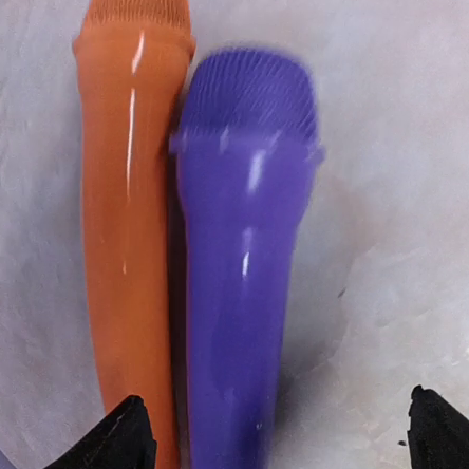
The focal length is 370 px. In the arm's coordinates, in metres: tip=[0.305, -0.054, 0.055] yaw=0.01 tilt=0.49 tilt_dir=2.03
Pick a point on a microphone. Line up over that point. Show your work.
Microphone: at (245, 144)
Going straight down, the gripper lands at: (308, 353)
Offset right in the picture ≈ -0.009 m
Offset up in the picture ≈ 0.074 m
Picture right, in the arm's axes = (cos(yaw), sin(yaw)) = (cos(0.01), sin(0.01)) = (1.000, 0.010)
Picture up, in the arm's axes = (-sin(yaw), cos(yaw)) = (-0.010, 1.000)
Move = offset right × picture right + offset up × picture up = -0.009 × (1.000, 0.010) + 0.074 × (-0.010, 1.000) = (-0.010, 0.074) m
Target = tip + move = (0.305, -0.054) + (-0.010, 0.074) = (0.295, 0.020) m
Distance to move = √((-0.010)² + 0.074²) = 0.075 m
Already lined up (within 0.02 m)? 0.075 ≥ 0.02, so no
